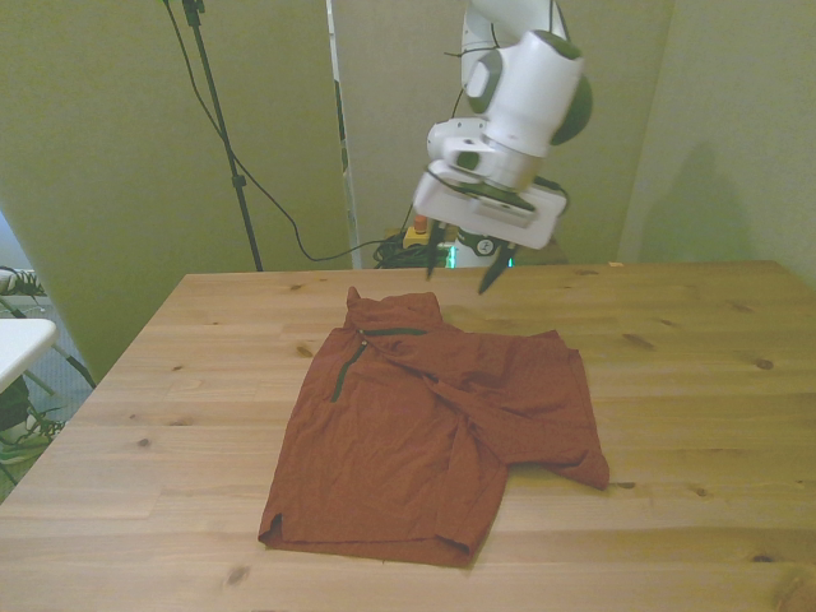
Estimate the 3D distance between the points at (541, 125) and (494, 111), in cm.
7.4
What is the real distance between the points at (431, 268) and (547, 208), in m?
0.18
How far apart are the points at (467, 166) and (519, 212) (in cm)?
10.9
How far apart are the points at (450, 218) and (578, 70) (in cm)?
23.4
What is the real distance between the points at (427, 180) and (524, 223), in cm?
15.1
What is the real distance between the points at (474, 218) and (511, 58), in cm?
20.5
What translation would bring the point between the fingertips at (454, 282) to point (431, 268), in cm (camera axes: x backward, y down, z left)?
2.9, -1.9, 3.7
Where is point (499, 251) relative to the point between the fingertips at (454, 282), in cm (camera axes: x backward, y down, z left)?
3.7, -4.3, -6.2
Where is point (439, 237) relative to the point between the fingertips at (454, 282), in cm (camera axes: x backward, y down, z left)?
5.5, -6.1, 2.7
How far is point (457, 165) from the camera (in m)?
0.63
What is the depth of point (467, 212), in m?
0.68
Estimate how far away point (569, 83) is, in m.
0.58
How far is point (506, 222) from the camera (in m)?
0.69
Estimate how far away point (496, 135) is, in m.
0.62
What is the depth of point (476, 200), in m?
0.68
